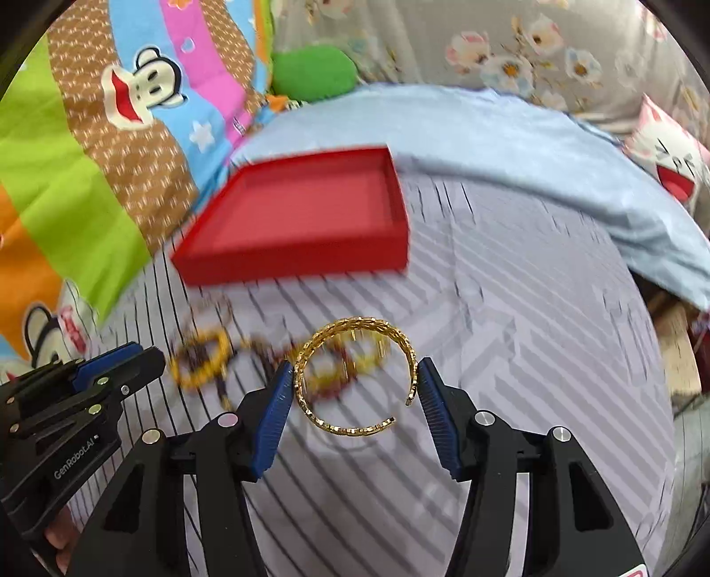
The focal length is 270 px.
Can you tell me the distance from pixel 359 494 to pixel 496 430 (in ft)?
0.391

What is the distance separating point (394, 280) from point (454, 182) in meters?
0.226

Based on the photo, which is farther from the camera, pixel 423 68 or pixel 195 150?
pixel 423 68

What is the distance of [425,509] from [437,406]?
0.103 meters

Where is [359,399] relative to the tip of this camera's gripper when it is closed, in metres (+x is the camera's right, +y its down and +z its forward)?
(0.001, 0.033, 0.053)

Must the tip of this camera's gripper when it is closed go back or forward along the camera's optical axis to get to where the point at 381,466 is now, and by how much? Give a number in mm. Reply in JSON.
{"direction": "forward", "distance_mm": 21}

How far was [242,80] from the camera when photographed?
469 mm

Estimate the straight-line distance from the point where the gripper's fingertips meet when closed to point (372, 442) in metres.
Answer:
0.066

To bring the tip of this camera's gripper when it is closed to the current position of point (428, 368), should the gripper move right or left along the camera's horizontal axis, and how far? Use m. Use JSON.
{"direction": "right", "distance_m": 0.028}

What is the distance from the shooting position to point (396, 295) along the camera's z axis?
0.781 feet

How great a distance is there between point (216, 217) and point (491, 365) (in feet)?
1.183

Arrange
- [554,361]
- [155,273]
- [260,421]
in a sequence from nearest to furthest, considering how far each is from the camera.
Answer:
1. [260,421]
2. [554,361]
3. [155,273]

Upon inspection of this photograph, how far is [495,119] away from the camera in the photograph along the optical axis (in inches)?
21.73

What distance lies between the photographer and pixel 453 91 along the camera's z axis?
2.508 feet

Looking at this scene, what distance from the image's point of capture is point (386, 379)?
0.621ft

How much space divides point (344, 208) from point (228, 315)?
195 mm

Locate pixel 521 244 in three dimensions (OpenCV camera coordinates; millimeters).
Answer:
(188, -61, 268)

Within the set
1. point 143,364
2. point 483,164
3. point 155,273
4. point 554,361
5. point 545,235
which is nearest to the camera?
point 143,364

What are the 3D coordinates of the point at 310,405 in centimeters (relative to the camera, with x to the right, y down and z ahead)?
(-3.2, 7.5, 18.2)

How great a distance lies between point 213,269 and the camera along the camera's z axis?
0.248 metres

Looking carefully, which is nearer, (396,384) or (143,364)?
(143,364)

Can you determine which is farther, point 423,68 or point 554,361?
point 423,68

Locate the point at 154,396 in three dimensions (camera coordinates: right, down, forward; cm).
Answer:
(-18.3, 8.9, 18.9)

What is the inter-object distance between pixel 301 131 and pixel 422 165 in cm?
30.2

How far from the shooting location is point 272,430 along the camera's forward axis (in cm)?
7.7

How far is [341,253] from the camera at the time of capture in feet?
0.774

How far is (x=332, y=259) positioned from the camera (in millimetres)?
241
